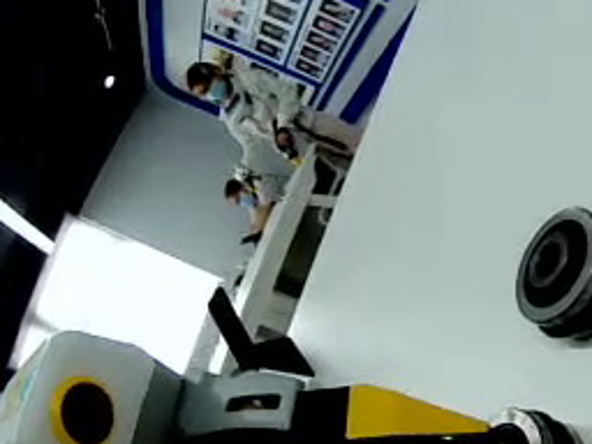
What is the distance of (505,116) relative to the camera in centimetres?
27.4

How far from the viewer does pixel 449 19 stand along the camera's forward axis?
0.565 m

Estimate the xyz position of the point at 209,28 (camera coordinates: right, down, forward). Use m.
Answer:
(-0.692, -1.454, 3.475)

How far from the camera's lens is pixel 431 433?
132mm

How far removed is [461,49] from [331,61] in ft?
9.994

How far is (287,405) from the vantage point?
0.544 ft

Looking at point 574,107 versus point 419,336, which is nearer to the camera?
point 574,107

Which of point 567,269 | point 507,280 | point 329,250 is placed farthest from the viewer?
point 329,250

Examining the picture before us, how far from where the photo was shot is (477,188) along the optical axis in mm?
273

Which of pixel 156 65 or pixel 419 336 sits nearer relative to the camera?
pixel 419 336

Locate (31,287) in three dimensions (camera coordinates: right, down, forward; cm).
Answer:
(-252.8, 55.6, 412.0)

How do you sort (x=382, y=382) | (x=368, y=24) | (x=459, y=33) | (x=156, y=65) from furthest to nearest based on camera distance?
1. (x=156, y=65)
2. (x=368, y=24)
3. (x=459, y=33)
4. (x=382, y=382)

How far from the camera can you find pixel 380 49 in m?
3.039

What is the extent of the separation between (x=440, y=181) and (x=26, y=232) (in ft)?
12.329

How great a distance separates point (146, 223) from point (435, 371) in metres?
4.431

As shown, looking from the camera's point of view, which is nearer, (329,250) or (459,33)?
(459,33)

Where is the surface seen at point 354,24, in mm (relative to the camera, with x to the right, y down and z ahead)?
(335, -1260, 2919)

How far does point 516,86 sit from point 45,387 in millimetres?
293

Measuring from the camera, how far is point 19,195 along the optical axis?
146.33 inches

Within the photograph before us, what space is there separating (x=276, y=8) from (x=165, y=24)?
110.3cm

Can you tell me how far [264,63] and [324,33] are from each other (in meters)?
0.680

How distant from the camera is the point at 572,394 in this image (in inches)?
5.02

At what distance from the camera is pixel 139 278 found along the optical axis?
4254mm
